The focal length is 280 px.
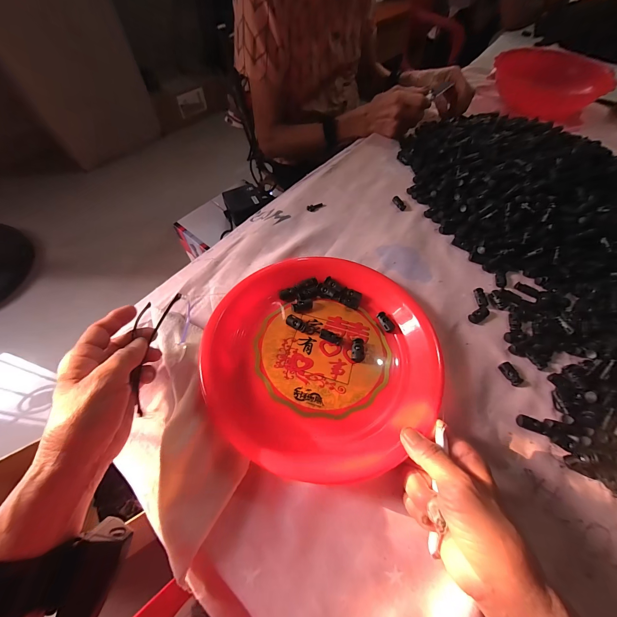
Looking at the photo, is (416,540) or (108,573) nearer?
(108,573)

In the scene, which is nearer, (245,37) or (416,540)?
(416,540)

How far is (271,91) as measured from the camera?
0.585 m

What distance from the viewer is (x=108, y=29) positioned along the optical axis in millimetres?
1044

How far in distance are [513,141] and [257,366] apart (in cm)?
51.5

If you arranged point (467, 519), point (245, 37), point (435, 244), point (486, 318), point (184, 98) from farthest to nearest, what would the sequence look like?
point (184, 98) → point (245, 37) → point (435, 244) → point (486, 318) → point (467, 519)

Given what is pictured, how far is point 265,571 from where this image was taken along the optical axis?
0.238m

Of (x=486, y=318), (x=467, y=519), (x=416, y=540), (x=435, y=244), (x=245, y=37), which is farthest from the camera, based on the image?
(x=245, y=37)

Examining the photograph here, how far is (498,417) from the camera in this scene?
308mm

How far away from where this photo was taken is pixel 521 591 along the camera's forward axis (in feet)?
0.581

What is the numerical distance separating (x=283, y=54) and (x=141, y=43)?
3.694 ft

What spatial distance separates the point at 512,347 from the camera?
34.1 centimetres

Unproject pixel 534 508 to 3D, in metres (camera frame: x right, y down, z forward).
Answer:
(0.220, 0.195, 0.271)

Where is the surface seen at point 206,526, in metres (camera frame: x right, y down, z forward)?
(-0.091, 0.196, 0.249)

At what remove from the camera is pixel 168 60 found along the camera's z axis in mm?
1304

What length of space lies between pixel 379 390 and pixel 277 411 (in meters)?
0.114

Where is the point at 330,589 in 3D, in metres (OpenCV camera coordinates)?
(0.019, 0.238, 0.235)

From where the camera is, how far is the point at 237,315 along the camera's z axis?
1.109ft

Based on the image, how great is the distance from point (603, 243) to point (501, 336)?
0.220 m

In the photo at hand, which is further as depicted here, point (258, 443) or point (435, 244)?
point (435, 244)

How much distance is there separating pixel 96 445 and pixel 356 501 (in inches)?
8.98

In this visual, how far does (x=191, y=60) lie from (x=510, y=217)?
65.41 inches

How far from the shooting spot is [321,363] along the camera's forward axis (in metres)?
0.319
